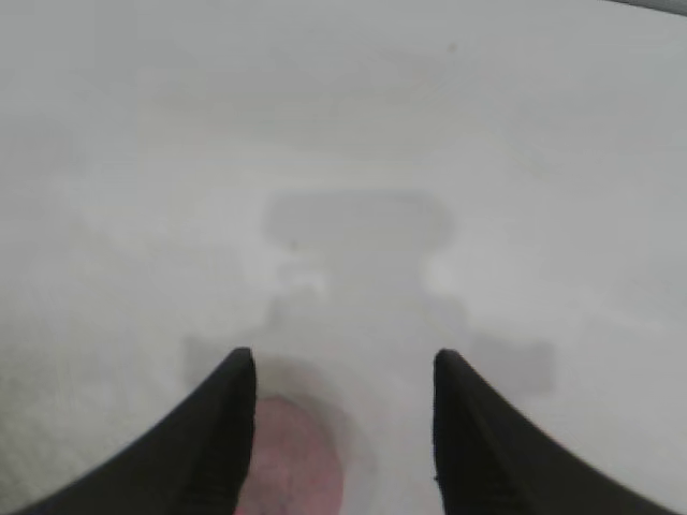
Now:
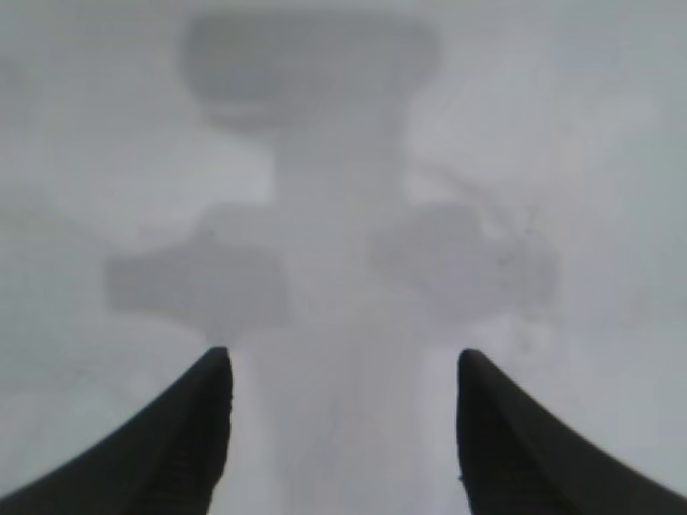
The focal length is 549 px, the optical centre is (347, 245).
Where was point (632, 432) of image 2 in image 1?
out of view
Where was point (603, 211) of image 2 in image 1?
out of view
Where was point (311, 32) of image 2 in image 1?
[615, 381]
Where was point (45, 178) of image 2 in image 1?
[383, 427]
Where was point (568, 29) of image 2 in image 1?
out of view
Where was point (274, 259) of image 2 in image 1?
out of view
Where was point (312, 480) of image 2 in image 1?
out of view
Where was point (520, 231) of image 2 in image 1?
out of view
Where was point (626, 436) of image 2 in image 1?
out of view
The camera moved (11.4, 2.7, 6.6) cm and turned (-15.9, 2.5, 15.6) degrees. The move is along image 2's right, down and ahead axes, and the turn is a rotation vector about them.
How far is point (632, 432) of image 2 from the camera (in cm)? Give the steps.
In image 1: out of view, so can't triangulate
Depth ≈ 23.8 cm
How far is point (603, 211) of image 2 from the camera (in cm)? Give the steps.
In image 1: out of view, so can't triangulate
Depth ≈ 20.6 cm
